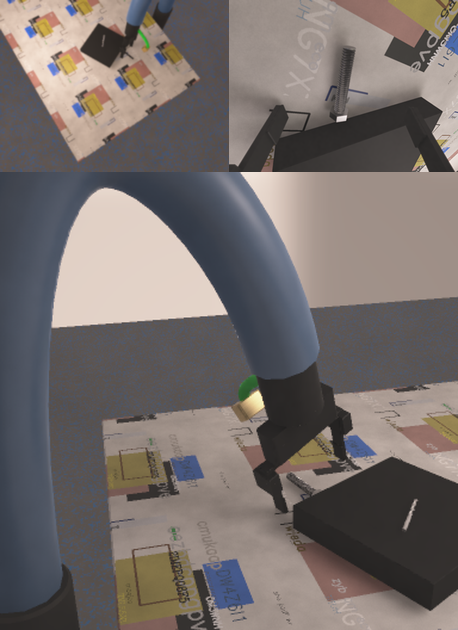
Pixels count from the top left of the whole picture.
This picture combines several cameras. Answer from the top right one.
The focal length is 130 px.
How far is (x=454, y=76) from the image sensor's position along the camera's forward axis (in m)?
0.17

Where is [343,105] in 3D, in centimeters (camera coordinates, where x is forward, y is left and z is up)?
(10.9, 0.0, -1.7)

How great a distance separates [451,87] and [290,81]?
0.21 metres

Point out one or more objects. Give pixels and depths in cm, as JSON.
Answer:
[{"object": "box", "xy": [356, 142], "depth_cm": 11.2}, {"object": "bolt", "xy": [343, 84], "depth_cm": 9.8}]

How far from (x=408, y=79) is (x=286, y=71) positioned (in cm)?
12.2

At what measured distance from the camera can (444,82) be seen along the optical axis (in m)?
0.17

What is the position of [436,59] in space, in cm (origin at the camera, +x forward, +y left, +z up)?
(13.8, -10.1, 2.8)

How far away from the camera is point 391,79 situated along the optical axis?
130 mm

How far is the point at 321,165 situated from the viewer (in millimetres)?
110

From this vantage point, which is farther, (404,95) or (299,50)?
(404,95)

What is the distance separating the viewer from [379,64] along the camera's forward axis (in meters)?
0.12

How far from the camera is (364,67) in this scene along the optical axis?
0.363 ft

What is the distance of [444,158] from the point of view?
6.6 cm

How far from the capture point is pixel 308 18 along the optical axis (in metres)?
0.08

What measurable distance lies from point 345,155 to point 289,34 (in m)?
0.11

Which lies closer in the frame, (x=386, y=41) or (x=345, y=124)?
(x=386, y=41)

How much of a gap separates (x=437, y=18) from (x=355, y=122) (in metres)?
0.12

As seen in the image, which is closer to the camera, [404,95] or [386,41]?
[386,41]
